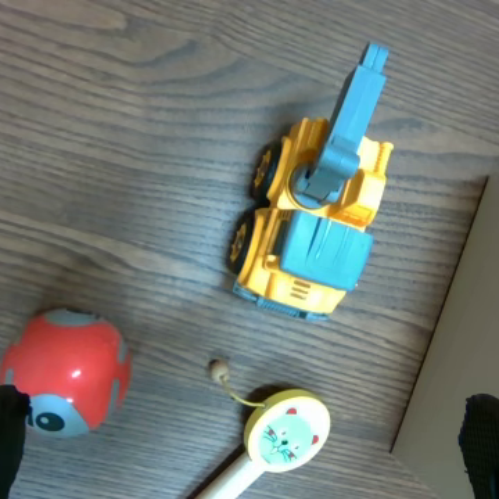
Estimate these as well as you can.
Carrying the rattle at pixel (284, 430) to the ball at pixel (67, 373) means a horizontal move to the left in the frame.
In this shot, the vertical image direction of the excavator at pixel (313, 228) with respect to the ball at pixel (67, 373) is up.
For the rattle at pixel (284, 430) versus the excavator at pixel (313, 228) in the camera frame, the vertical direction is down.
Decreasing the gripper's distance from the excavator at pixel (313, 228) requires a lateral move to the right.
